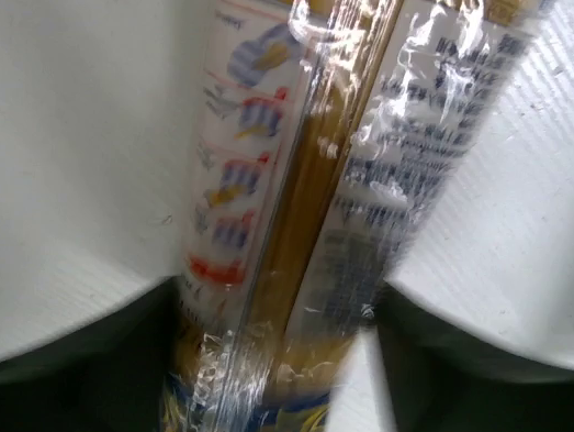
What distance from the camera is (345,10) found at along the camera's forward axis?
8.0cm

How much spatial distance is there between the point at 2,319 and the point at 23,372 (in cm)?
10.8

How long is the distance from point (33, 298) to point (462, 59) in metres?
0.150

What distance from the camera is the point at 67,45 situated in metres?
0.108

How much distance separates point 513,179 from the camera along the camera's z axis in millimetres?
131

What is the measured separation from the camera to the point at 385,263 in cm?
11.6

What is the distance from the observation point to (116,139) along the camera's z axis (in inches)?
4.73

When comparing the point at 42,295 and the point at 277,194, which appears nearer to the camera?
the point at 277,194

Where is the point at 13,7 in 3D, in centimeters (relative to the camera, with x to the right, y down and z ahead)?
(-6.5, -4.9, 10.3)

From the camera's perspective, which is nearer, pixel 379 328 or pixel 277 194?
pixel 277 194

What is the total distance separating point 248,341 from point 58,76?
85 millimetres

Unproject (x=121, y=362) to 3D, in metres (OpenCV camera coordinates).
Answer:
(-0.035, 0.031, 0.089)

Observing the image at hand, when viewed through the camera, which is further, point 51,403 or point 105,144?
point 105,144

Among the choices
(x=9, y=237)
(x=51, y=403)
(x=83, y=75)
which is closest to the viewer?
(x=51, y=403)

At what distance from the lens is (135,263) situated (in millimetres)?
141

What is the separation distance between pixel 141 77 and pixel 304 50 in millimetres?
50

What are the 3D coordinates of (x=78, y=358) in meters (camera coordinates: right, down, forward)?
(-0.037, 0.026, 0.076)

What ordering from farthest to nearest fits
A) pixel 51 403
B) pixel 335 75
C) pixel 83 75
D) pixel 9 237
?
pixel 9 237
pixel 83 75
pixel 335 75
pixel 51 403

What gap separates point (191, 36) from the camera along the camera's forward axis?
0.108 meters

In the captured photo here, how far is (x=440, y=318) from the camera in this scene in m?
0.098

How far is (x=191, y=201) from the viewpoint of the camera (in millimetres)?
105

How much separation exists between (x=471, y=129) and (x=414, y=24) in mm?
32
